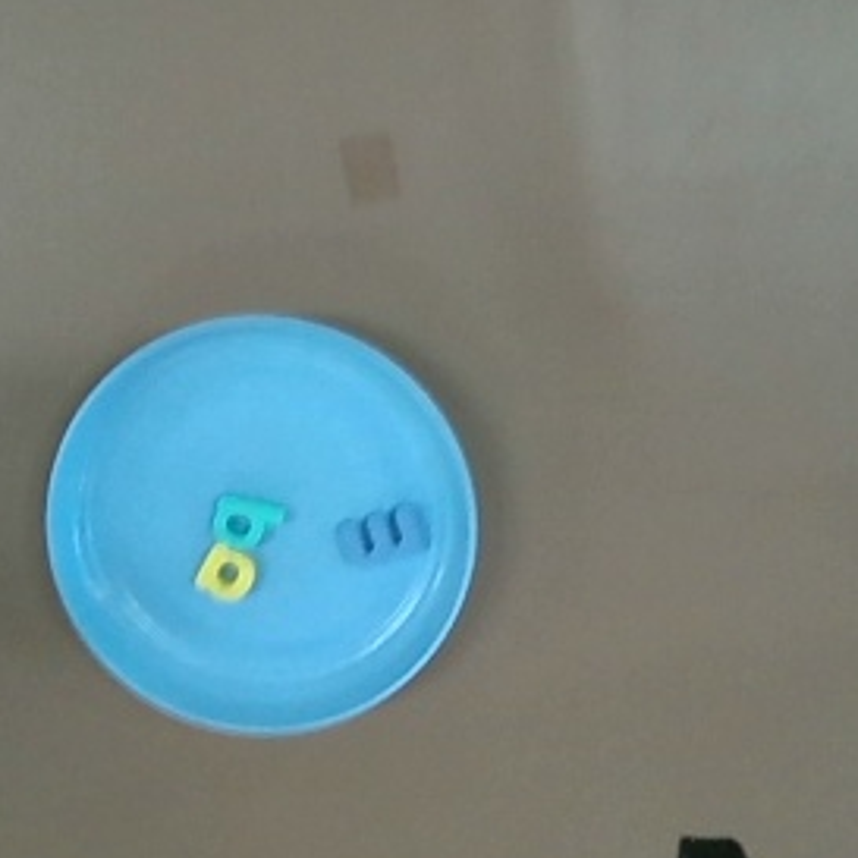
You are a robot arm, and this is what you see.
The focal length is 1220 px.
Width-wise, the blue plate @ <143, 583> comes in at 199 millimetres.
